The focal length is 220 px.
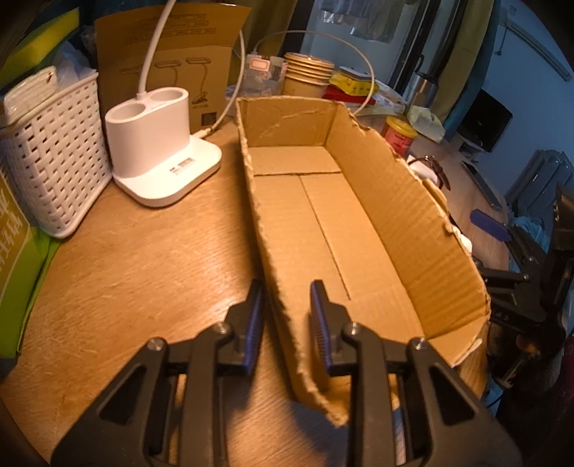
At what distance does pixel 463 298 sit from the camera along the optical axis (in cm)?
11.0

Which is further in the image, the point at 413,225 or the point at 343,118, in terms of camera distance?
the point at 343,118

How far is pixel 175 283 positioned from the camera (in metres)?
0.133

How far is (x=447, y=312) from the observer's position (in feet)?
0.394

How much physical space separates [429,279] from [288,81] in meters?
0.288

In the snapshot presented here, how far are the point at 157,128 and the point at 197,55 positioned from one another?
0.333ft

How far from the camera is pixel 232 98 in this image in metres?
0.236

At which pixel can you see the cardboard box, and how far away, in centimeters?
(362, 201), 21.1 centimeters

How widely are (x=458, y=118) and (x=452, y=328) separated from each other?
4.039ft

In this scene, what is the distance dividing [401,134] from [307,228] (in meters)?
0.229

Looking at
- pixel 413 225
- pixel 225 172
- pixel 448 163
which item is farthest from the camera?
pixel 448 163

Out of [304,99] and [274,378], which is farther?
[304,99]

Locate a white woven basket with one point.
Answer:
[53, 158]

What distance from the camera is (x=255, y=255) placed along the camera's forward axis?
16.2 centimetres

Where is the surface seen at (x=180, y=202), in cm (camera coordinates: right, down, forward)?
(-9.1, -2.7, 17.7)

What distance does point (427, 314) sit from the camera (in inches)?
5.42

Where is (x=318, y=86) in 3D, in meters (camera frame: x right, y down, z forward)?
(0.046, -0.200, 0.253)

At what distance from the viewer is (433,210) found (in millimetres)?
135

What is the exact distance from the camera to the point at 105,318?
10.2cm

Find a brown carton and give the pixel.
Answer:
[172,54]
